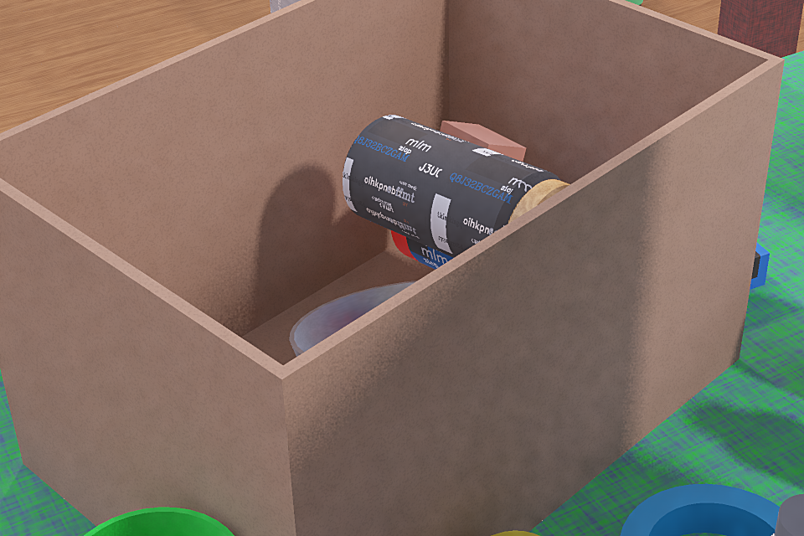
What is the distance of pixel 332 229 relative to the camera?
997mm

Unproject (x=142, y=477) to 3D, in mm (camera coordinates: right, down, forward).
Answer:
(-136, 110, 758)

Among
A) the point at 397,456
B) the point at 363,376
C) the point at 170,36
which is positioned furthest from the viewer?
the point at 170,36

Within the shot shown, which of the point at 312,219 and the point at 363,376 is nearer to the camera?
the point at 363,376

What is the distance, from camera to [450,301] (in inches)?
26.50

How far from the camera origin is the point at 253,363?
0.616m

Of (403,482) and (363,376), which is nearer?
(363,376)

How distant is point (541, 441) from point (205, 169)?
266 millimetres

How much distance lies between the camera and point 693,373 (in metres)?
0.907

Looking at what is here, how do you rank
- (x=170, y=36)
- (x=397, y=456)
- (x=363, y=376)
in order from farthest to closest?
(x=170, y=36) → (x=397, y=456) → (x=363, y=376)

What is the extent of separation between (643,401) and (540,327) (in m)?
0.154

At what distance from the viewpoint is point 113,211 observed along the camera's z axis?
844 mm

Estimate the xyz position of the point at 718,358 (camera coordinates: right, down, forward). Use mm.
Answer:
(202, 58, 925)

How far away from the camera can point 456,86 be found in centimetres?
102.1

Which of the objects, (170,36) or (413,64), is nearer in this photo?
(413,64)

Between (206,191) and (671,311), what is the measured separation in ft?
0.953

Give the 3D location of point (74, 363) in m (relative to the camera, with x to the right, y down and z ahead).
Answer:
(-0.171, 0.050, 0.757)

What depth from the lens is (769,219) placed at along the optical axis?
1079mm

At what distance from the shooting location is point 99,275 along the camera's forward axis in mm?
687

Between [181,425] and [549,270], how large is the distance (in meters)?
0.197

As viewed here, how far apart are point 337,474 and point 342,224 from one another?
36.2 centimetres

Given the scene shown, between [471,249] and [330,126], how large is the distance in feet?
0.981

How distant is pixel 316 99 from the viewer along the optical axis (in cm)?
93.1
